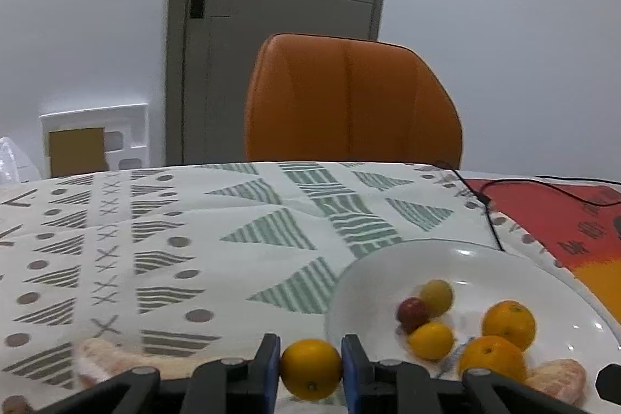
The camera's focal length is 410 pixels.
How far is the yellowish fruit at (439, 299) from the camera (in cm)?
29.3
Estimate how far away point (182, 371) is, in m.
0.203
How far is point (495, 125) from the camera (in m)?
1.077
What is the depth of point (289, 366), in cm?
12.6
